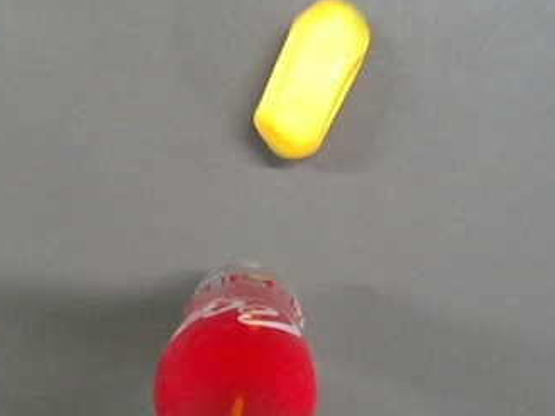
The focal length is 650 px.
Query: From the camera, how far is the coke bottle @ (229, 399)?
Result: 16.5 cm
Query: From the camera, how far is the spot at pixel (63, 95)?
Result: 37.2 cm
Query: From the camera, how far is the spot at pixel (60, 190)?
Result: 37.9 cm
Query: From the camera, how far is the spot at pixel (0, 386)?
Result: 39.5 cm
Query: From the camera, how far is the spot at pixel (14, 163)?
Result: 37.7 cm
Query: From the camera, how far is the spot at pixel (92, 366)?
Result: 39.4 cm
